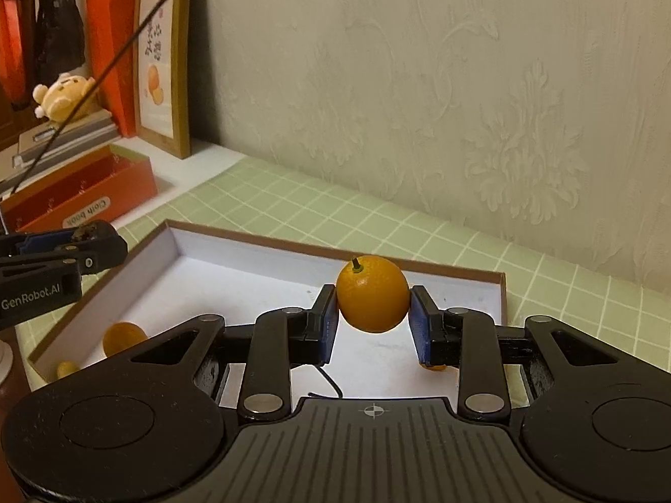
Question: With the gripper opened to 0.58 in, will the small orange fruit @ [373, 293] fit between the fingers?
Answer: Nope

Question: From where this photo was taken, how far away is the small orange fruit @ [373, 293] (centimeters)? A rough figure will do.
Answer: 13 cm

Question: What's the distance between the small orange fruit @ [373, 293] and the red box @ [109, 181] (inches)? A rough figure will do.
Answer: 18 in

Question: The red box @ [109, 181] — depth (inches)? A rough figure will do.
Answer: 16 in

